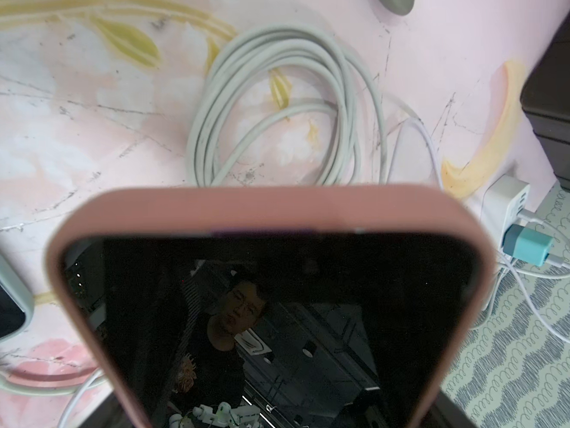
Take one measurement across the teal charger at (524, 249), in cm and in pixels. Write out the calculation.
True span: about 4.5 cm
Edge pixels: (521, 261), (531, 229)
Span in pixels = sqrt((531 - 521)^2 + (261 - 229)^2) = 34 px
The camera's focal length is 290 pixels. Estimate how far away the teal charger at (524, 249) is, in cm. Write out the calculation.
Distance = focal length * true span / span in pixels = 290 * 4.5 / 34 = 38.4 cm
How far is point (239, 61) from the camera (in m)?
0.157
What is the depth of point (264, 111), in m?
0.185
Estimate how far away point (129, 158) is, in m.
0.155
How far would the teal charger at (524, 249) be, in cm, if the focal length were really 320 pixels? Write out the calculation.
Distance = focal length * true span / span in pixels = 320 * 4.5 / 34 = 42.4 cm
